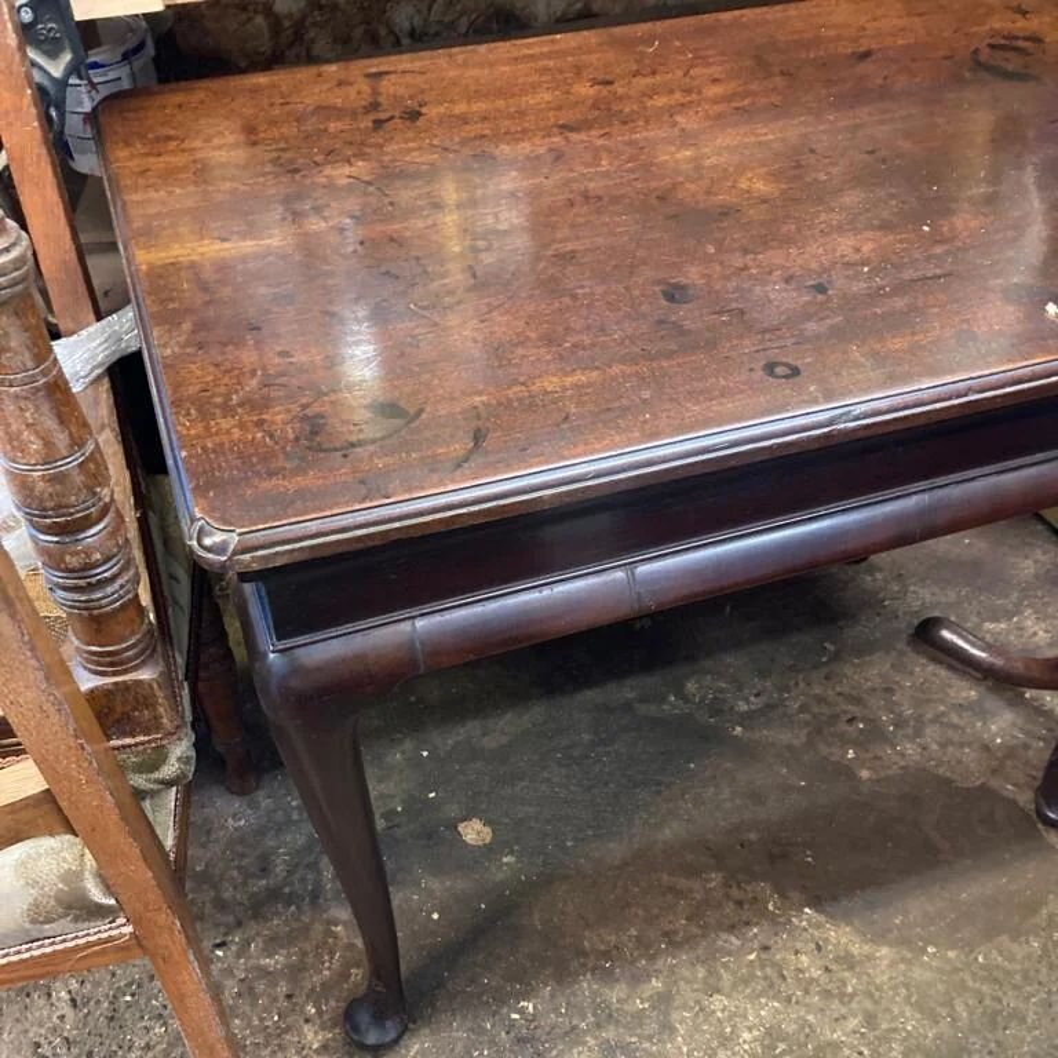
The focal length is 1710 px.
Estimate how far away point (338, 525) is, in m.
1.614
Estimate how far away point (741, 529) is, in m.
1.795
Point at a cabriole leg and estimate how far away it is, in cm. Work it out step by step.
Pixel: (346, 849)
Edges: (310, 706), (393, 1042)
Apparent size = √((393 − 310)² + (1042 − 706)²) = 346 px
Physical size ≈ 38.8 cm
Depth = focal length × physical size / apparent size = 1710 × 38.8 / 346 = 191.8 cm
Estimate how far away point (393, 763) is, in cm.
258.2
